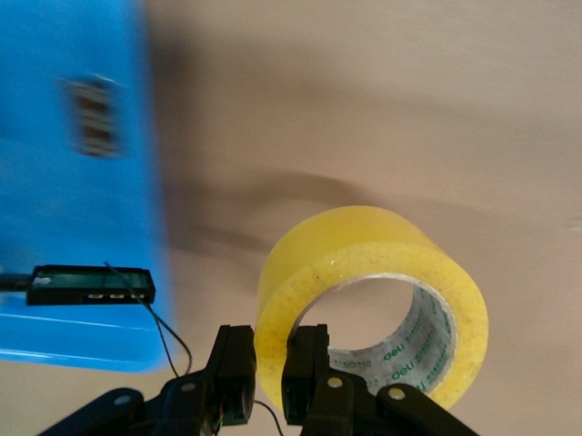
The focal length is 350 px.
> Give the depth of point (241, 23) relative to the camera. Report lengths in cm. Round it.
I'd say 20cm.
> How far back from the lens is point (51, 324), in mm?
Approximately 309mm.
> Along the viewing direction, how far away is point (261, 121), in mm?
Around 223mm.
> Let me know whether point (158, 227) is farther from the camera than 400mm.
no
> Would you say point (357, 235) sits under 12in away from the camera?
yes
